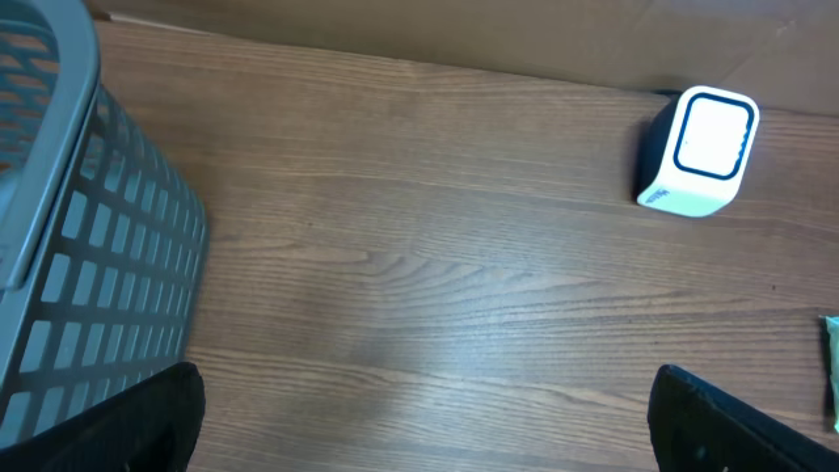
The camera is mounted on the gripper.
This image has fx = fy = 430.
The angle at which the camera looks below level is 75 degrees.
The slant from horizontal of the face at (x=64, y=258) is 81 degrees.
